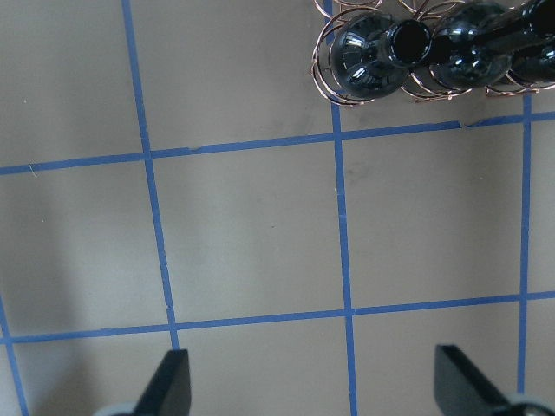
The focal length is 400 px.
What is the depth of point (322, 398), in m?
0.580
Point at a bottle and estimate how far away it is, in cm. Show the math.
Pixel: (375, 49)
Edges: (344, 25), (407, 76)
Apparent size = sqrt((407 - 344)**2 + (76 - 25)**2) = 81 px
Actual size ~ 6.7 cm
Depth = focal length * actual size / apparent size = 400 * 6.7 / 81 = 33.1 cm
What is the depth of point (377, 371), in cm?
57.1
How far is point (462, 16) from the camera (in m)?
0.337
